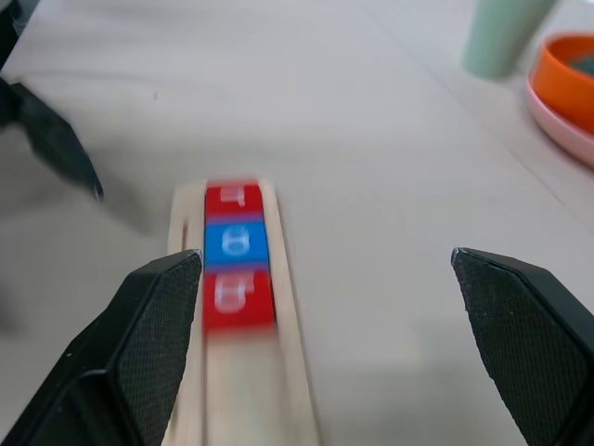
Seen from the camera, pixel (544, 150) lies at a depth of 27.5 cm.
From the viewpoint of this photo, pixel (482, 69) is 35.4 cm away.
Measured from the camera, pixel (228, 244) is 18.6 cm away.
The z-distance from the camera to pixel (541, 387) is 6.6 cm.
